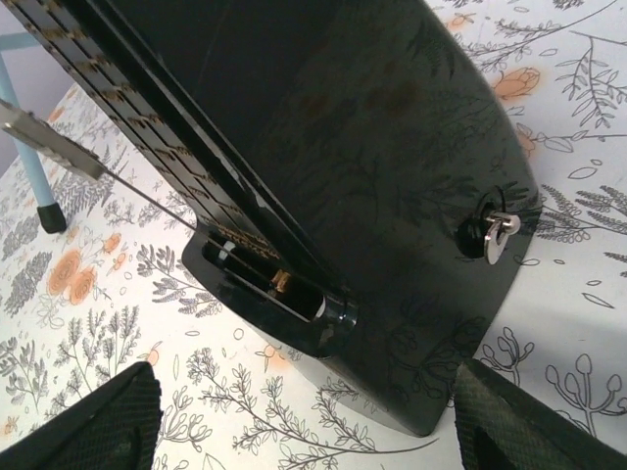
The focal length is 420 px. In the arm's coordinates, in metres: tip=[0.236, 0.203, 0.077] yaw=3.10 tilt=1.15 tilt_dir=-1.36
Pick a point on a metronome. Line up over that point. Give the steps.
Metronome: pixel (310, 112)
Spot straight below the gripper: (401, 437)
Offset right in the image ≈ 0.022 m (measured parallel to the ground, though from here the point appears left of the landing spot)
Offset up in the image ≈ 0.040 m
Image right, in the arm's axes = (cos(yaw), sin(yaw)) = (cos(3.10), sin(3.10)) = (-0.999, 0.042)
Image up, in the arm's axes = (-sin(yaw), cos(yaw)) = (-0.042, -0.999)
Move = offset right * image right + offset up * image up = 0.022 * (-0.999, 0.042) + 0.040 * (-0.042, -0.999) = (-0.024, -0.039) m
New position = tip + move = (0.236, 0.203) + (-0.024, -0.039) = (0.212, 0.164) m
Distance to move = sqrt((-0.024)^2 + (-0.039)^2) = 0.046 m
Lined up before the move (within 0.02 m)? 0.046 >= 0.02, so no
